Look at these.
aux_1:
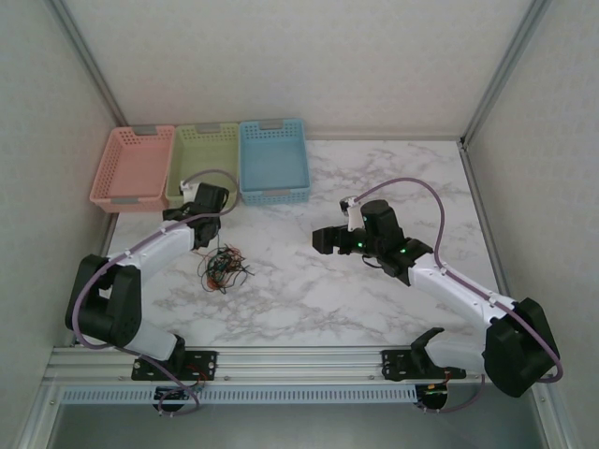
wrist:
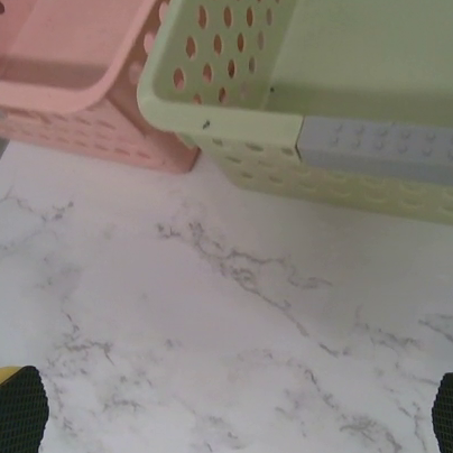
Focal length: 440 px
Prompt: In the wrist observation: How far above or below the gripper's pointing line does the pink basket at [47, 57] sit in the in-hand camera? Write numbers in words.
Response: Up by forty-six millimetres.

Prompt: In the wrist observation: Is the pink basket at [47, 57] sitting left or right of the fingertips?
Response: Left.

